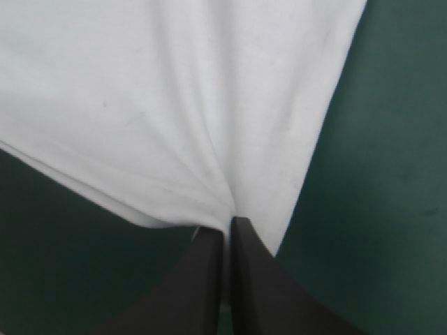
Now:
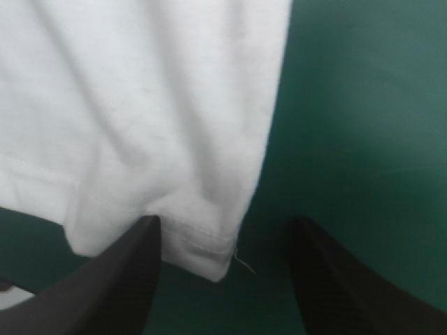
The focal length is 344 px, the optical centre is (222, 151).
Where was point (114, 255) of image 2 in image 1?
on the gripper
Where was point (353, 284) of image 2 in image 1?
on the gripper
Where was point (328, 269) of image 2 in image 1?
on the gripper
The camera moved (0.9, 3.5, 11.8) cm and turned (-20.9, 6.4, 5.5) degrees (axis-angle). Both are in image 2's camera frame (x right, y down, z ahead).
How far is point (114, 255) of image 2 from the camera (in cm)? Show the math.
Match in image 1: it moves with the camera, so can't triangulate
Depth ≈ 9.1 cm
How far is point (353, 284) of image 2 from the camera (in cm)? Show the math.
Match in image 1: it moves with the camera, so can't triangulate
Depth ≈ 7.9 cm
